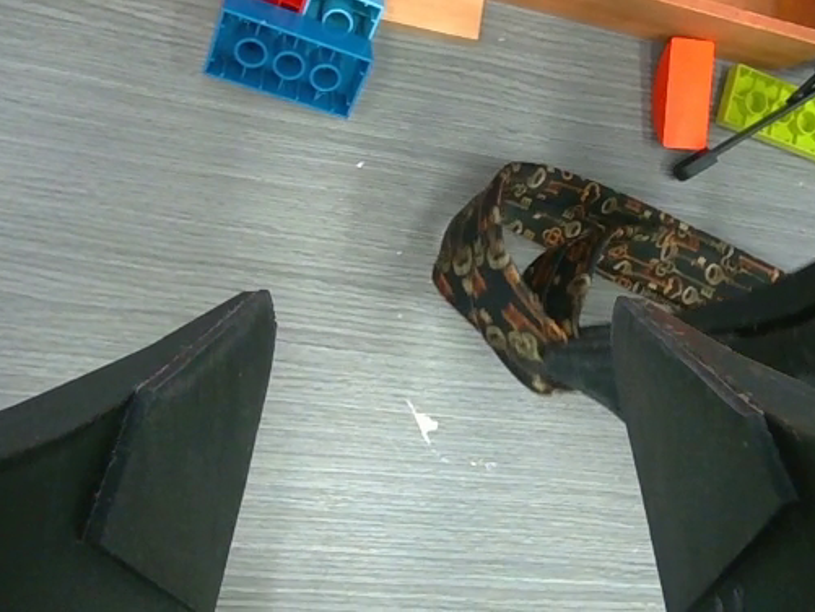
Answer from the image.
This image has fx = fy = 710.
I need the length of the blue block at column 287, row 57. Reply in plain English. -> Taking its longest dimension, the blue block at column 287, row 57 measures about 6.4 cm.
What's the minimum gripper opening that fits around the blue block at column 287, row 57? Reply in plain English. -> The real-world width of the blue block at column 287, row 57 is close to 3.6 cm.
Straight-line distance, the fabric at column 602, row 233 to the blue block at column 287, row 57? Reply in plain English. -> The distance separating the fabric at column 602, row 233 and the blue block at column 287, row 57 is roughly 16.7 cm.
